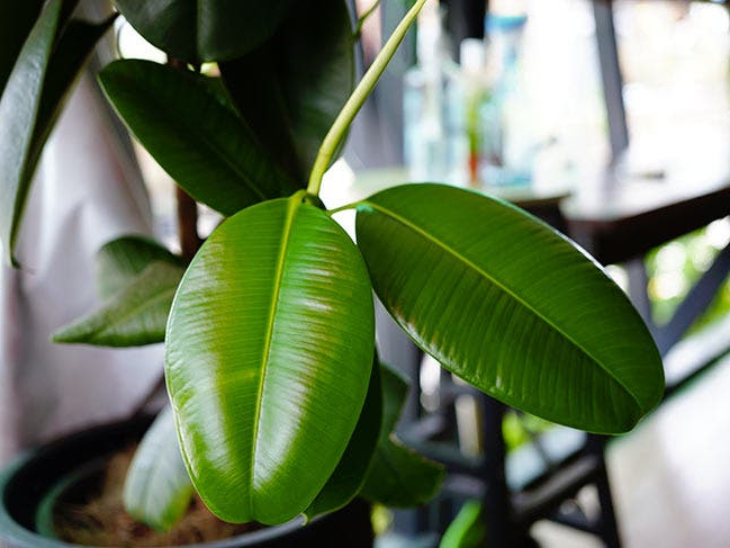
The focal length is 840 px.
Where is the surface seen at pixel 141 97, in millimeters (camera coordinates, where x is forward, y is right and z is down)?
(652, -174, -137)

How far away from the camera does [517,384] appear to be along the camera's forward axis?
50 centimetres

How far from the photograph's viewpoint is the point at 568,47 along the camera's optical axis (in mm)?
3383

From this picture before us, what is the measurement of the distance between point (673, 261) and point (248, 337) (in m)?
3.51

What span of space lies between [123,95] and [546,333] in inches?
14.4

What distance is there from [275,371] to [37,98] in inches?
11.0

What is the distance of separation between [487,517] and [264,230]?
123 centimetres

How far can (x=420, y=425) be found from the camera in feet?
7.03

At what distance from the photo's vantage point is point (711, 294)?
2.69 meters

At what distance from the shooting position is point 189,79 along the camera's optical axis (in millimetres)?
681

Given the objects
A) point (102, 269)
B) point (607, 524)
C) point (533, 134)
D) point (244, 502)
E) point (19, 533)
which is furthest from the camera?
point (533, 134)

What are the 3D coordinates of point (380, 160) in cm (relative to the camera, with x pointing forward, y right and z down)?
(241, 5, -33)

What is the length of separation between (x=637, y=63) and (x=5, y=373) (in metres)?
3.15

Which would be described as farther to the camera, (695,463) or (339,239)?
(695,463)

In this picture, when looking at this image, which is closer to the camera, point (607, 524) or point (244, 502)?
point (244, 502)

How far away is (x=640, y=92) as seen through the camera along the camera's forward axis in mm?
3669

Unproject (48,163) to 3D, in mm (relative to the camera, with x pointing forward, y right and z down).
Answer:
(1222, -461, -161)

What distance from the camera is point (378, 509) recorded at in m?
2.21

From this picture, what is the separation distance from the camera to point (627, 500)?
2.37 metres

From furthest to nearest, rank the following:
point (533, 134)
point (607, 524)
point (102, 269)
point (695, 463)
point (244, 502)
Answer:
point (695, 463)
point (533, 134)
point (607, 524)
point (102, 269)
point (244, 502)

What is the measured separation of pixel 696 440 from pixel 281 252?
104 inches

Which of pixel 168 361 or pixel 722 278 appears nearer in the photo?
pixel 168 361

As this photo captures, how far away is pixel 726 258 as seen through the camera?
286cm
